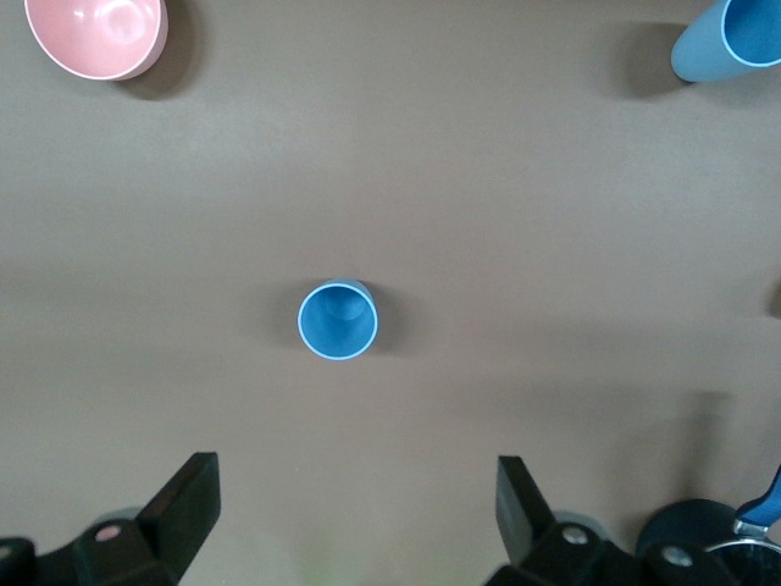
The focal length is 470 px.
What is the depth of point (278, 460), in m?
0.62
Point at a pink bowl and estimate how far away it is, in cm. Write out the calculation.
Pixel: (97, 36)
Edge pixels: (37, 40), (166, 40)
Size in the image = 166 − 37 = 129 px
Physical size ≈ 12.8 cm
Distance = focal length × physical size / size in the image = 470 × 12.8 / 129 = 46.6 cm
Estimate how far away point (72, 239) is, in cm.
56.6
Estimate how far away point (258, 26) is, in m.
0.51
